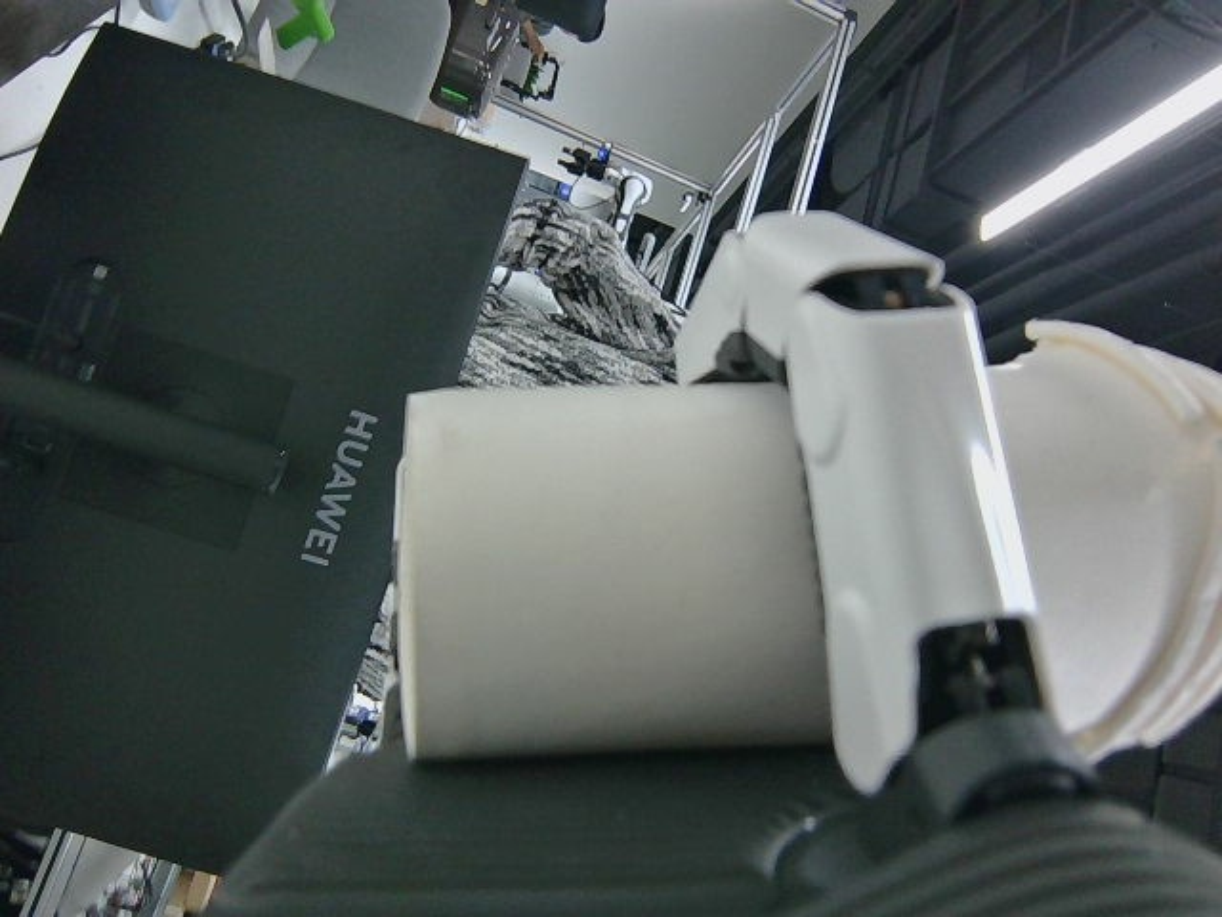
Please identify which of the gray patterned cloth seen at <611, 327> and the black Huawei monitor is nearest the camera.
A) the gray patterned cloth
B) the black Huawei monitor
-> B)
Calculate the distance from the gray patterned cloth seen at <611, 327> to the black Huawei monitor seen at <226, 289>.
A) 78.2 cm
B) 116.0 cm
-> A)
